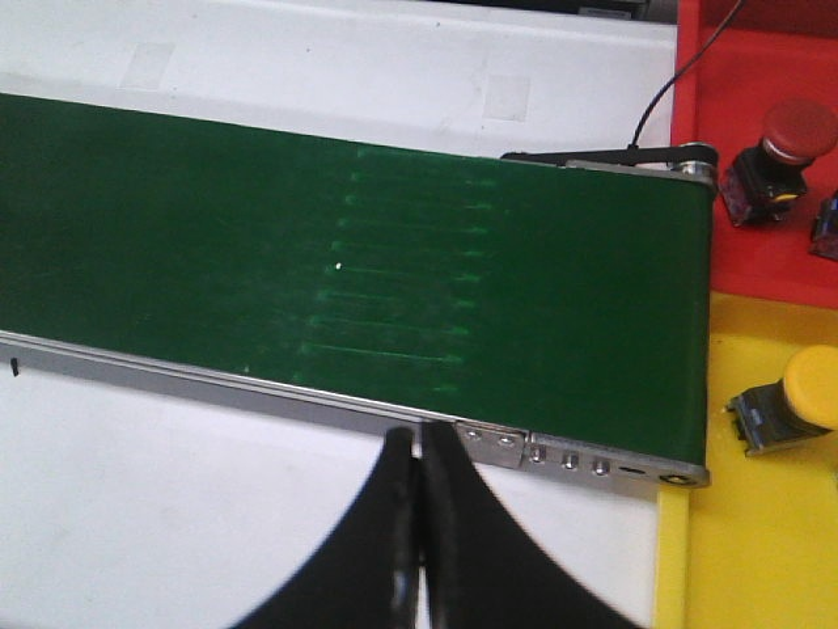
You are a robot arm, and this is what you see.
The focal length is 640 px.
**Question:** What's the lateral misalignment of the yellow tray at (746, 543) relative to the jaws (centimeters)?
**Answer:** Right by 16.4 cm

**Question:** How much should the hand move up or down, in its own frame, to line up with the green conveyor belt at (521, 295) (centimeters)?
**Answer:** Down by 4.0 cm

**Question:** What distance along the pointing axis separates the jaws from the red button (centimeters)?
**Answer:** 25.6 cm

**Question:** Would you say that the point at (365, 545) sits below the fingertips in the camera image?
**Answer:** Yes

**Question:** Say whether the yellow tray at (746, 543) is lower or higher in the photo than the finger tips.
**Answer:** Lower

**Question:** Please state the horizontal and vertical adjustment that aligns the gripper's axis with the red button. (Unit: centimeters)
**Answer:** Right by 19.7 cm, then up by 3.5 cm

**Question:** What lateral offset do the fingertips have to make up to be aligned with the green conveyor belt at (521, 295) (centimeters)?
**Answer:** Right by 4.9 cm

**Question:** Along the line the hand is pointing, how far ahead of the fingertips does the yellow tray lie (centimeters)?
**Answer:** 16.9 cm

